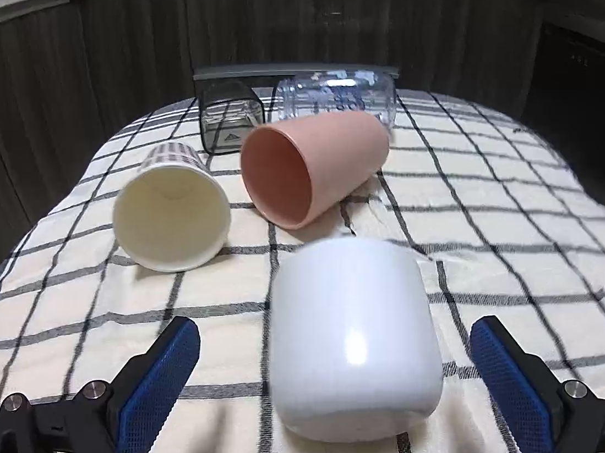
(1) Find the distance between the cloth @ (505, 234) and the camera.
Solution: 0.244 meters
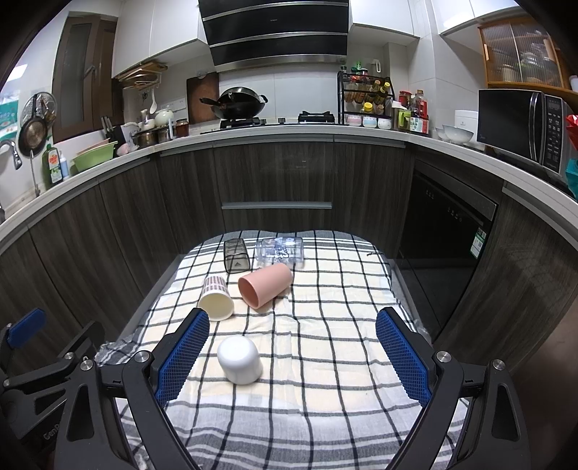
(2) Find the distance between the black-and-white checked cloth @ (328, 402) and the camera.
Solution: 0.284 meters
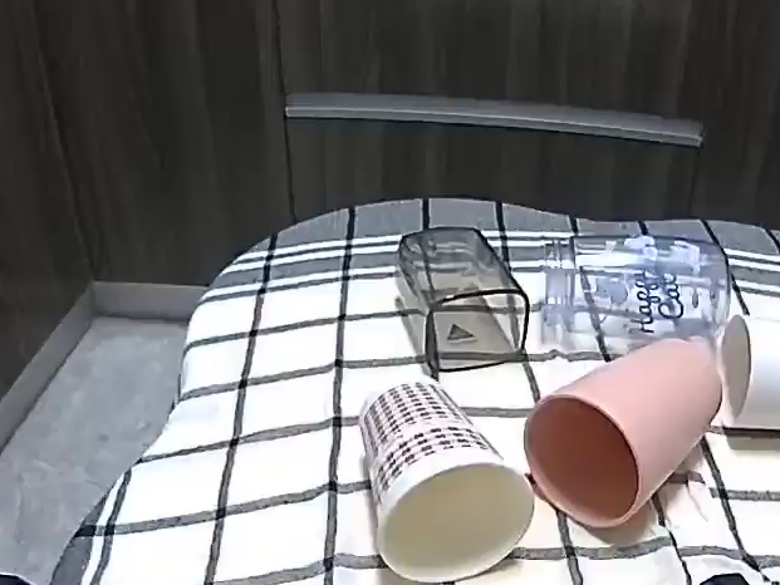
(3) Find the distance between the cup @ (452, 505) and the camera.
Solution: 0.339 meters
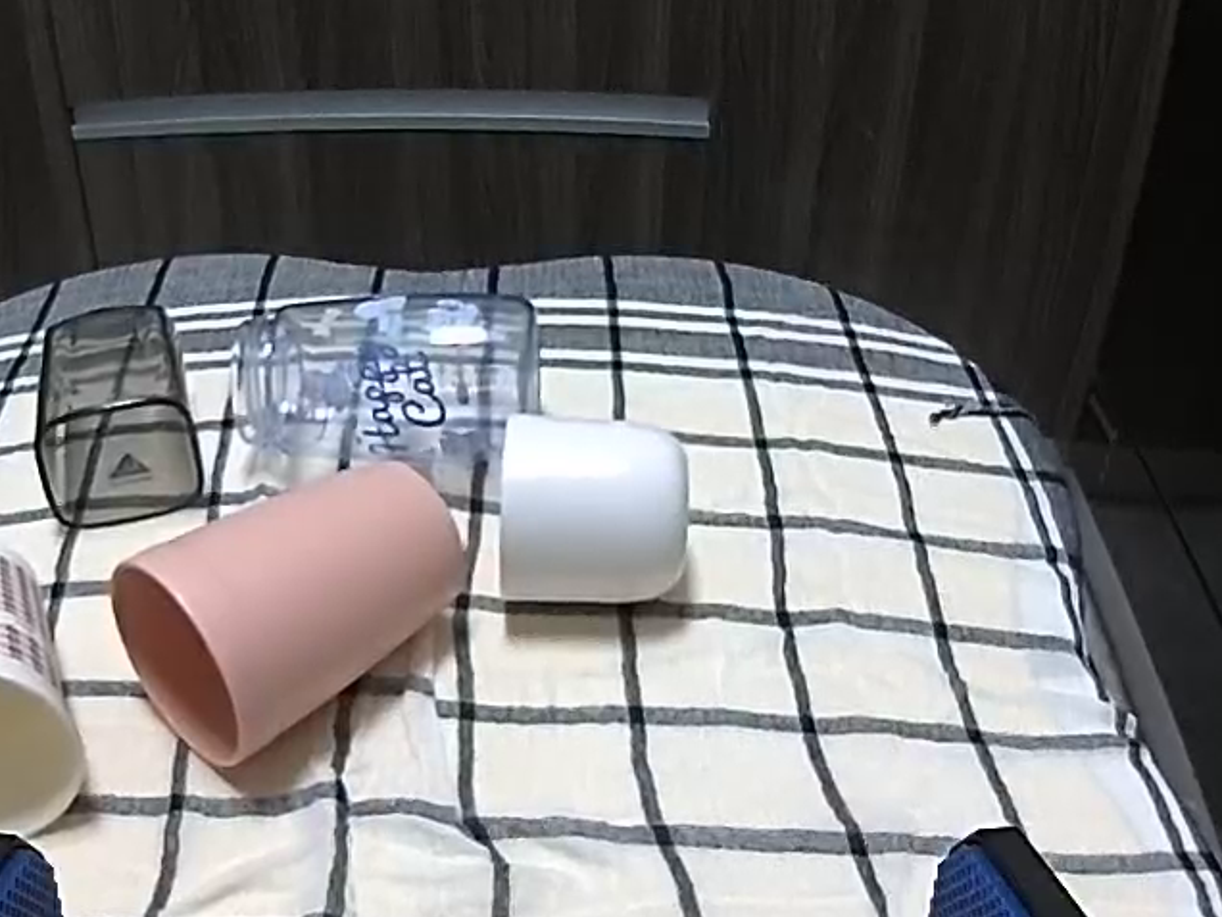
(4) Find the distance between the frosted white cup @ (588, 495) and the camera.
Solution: 0.404 meters
